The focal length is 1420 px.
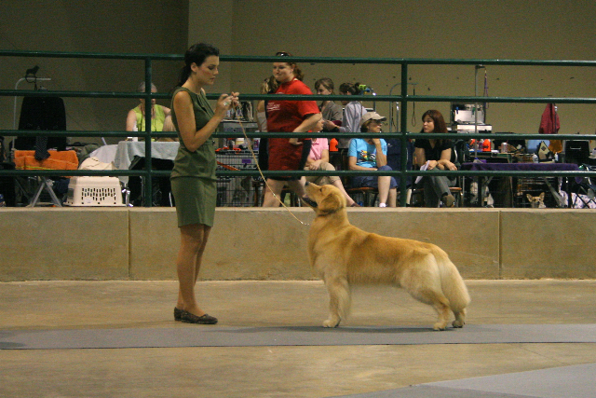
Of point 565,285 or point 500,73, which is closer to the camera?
point 565,285

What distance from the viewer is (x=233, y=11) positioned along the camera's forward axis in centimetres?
3489

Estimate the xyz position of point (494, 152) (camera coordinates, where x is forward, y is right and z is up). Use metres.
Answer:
(22.81, 3.15, 0.75)

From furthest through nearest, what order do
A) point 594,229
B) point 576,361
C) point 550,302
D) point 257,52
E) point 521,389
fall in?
point 257,52
point 594,229
point 550,302
point 576,361
point 521,389

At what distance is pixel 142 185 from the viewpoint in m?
16.8

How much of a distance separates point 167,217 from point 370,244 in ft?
13.4

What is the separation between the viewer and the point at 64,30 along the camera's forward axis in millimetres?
33451

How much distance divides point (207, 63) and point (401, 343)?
2460 mm

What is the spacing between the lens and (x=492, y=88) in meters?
36.8

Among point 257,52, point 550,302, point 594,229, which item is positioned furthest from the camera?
point 257,52

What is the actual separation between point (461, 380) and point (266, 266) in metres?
6.61

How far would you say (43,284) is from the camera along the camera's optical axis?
511 inches

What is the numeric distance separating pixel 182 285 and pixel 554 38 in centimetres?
2850

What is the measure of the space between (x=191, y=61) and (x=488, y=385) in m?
3.89

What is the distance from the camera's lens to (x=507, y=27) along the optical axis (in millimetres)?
36752

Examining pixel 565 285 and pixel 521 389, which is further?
pixel 565 285

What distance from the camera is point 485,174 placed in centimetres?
1423

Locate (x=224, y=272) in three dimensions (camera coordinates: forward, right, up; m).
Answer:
(13.63, -0.70, -0.71)

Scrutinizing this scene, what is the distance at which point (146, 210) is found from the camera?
13.5 m

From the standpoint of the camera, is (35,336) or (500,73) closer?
(35,336)

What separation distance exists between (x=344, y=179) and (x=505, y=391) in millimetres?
11864

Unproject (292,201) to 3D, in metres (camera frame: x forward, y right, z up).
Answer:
(17.26, -0.06, -0.03)

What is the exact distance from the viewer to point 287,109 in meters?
14.2
